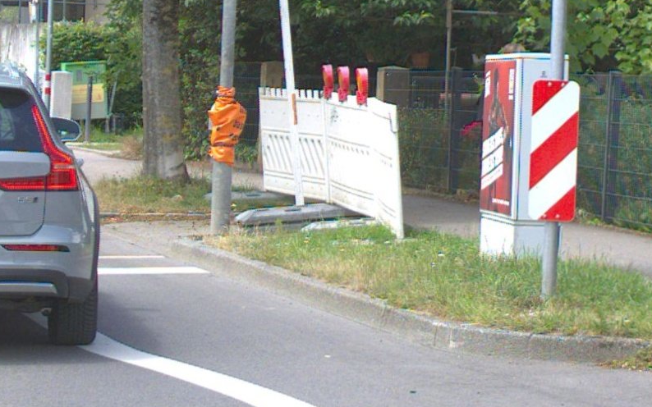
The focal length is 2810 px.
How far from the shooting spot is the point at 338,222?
76.0 feet

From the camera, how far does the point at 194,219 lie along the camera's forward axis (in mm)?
25056

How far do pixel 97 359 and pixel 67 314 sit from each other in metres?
0.28

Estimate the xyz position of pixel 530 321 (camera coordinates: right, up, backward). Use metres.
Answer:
(1.05, -0.60, -14.54)

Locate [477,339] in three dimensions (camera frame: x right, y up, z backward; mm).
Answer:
(792, -708, -14833)

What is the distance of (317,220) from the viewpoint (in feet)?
76.3

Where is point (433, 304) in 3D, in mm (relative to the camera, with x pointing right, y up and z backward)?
(587, -546, -15506)

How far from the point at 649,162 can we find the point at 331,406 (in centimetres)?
1326

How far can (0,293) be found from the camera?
13.1m

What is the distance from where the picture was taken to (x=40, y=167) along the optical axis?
1312cm

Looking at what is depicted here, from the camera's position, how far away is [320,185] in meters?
23.2

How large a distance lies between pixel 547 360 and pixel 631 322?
46 cm

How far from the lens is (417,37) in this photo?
3608 centimetres

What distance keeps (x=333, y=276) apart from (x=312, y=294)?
0.24 metres

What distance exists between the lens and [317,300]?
17294 mm

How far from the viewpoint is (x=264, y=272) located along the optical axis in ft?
61.7
